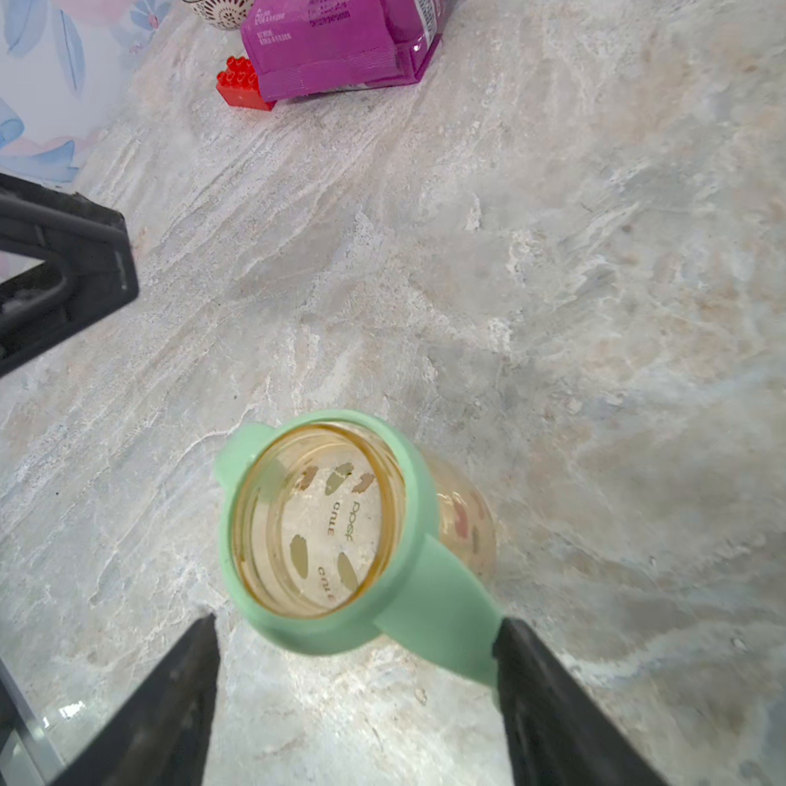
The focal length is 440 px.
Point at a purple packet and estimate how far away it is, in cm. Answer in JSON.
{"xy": [318, 44], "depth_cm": 30.8}
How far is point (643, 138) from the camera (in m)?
0.233
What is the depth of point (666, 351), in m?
0.197
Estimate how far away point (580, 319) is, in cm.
21.8
